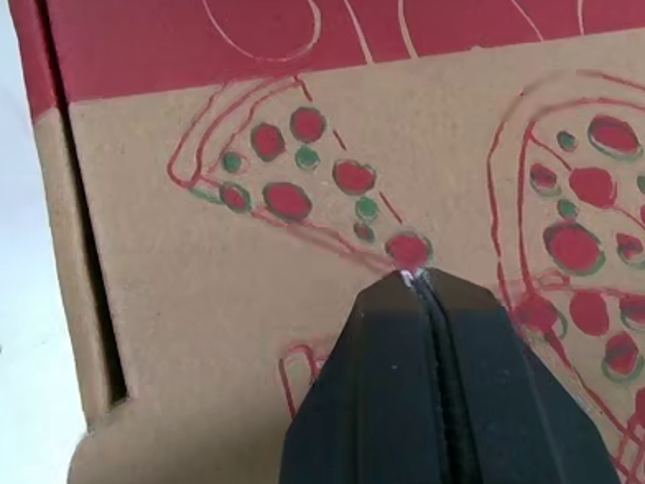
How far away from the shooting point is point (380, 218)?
0.363ft

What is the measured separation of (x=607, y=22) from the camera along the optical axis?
138 millimetres

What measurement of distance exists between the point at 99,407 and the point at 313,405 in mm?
37

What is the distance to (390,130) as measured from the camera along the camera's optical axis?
0.386 feet

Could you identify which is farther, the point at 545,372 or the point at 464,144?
the point at 464,144

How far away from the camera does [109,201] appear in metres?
0.103

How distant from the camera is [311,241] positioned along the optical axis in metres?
0.107

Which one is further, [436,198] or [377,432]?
[436,198]

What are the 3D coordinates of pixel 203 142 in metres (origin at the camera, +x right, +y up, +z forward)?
(-0.020, 0.017, 0.110)

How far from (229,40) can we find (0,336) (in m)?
0.095

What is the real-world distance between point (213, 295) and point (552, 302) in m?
0.056

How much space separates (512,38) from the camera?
13.2 centimetres

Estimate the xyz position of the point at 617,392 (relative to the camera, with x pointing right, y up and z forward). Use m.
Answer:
(0.049, -0.025, 0.104)

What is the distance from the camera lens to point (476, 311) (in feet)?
0.266

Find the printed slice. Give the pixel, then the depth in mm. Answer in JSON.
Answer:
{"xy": [300, 172], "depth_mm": 111}

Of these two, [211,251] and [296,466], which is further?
[211,251]

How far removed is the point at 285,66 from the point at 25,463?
10.7 cm

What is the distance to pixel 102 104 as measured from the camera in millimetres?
109
